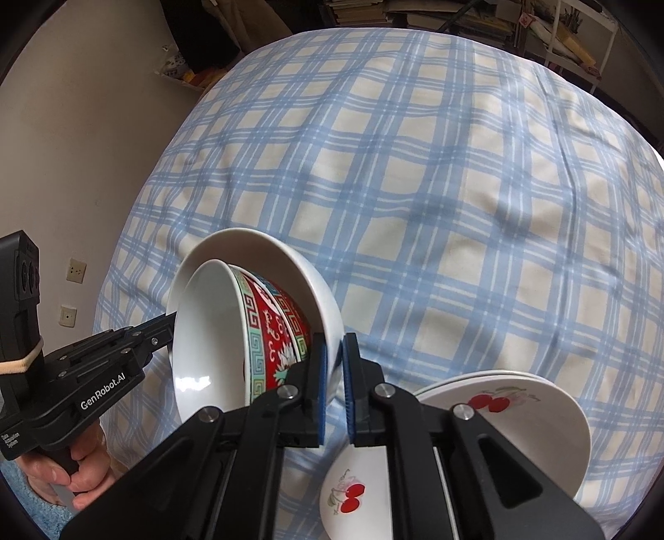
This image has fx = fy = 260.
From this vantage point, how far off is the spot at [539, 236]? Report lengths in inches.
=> It's 5.3 in away.
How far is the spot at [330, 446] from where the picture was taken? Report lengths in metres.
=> I'd estimate 0.149 m.
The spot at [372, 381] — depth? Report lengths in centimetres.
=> About 8.6 cm from the camera.
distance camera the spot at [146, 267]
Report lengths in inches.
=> It's roughly 9.3 in from the lens.
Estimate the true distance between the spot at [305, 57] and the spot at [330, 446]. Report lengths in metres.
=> Estimated: 0.420 m.
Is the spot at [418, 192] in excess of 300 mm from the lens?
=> no
